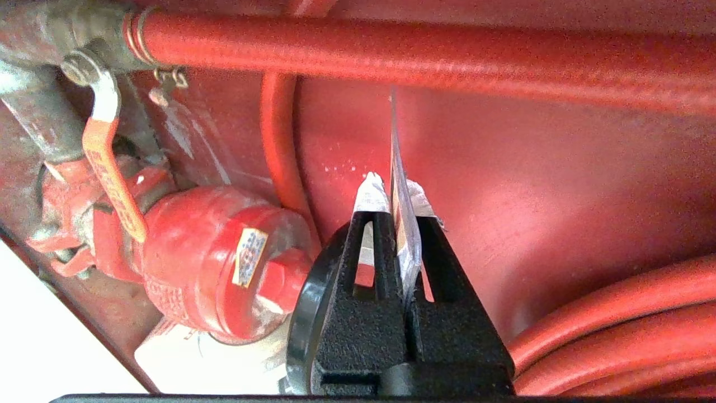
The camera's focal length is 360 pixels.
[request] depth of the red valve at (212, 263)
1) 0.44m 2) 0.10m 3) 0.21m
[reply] 3
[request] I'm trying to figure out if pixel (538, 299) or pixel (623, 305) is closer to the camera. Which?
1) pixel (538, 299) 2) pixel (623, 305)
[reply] 2
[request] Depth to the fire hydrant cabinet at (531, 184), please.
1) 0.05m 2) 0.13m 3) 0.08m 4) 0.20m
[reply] 4
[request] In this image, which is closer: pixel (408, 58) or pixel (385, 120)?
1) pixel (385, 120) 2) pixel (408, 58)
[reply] 2
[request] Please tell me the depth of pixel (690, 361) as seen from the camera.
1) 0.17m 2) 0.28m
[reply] 1
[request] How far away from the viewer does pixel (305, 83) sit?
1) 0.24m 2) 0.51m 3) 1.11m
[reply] 1
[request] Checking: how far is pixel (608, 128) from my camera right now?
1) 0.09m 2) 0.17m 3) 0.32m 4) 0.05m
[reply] 2
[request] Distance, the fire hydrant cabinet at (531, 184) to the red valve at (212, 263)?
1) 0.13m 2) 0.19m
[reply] 2
